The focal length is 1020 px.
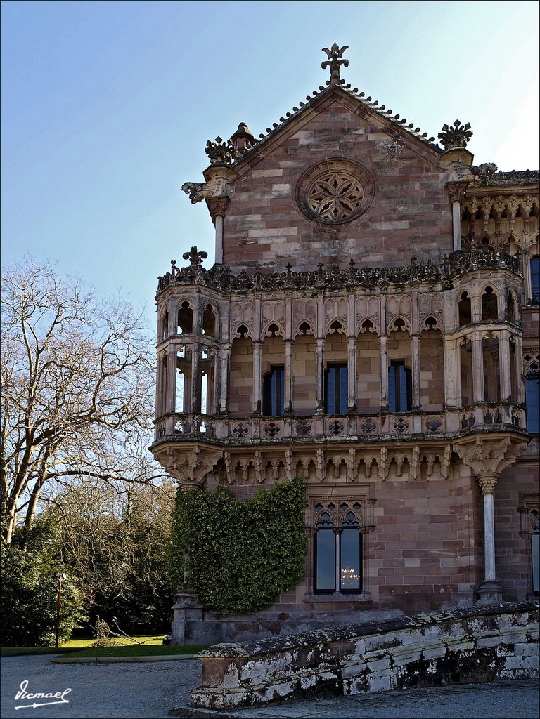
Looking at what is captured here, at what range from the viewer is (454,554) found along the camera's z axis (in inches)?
1123

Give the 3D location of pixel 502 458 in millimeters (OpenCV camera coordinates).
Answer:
(6438, 2756, 28125)

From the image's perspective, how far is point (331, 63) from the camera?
33938 millimetres

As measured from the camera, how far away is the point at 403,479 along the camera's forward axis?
2944 cm

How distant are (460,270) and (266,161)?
7660 mm

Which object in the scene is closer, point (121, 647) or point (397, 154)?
point (121, 647)

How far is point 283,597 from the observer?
29.0m

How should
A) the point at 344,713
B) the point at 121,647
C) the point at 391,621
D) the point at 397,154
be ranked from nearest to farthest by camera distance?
the point at 344,713 → the point at 391,621 → the point at 121,647 → the point at 397,154

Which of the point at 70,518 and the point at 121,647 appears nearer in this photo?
the point at 121,647

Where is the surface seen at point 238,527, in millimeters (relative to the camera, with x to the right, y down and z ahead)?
(-904, 4865, 29328)

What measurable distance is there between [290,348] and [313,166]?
21.2 feet

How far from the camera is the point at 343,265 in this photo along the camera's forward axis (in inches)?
1249

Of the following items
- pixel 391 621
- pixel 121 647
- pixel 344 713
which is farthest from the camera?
pixel 121 647

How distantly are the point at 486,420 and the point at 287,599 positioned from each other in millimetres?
7576

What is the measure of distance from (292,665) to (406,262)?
16.7 m

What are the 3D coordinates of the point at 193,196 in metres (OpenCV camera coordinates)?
(-2.51, -5.36, 33.44)

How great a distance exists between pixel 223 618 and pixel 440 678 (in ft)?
34.9

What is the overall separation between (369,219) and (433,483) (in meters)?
8.62

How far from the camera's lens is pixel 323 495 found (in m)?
29.7

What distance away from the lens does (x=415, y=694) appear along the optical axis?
1831cm

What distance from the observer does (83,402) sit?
37438mm

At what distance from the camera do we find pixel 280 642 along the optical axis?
1759 cm
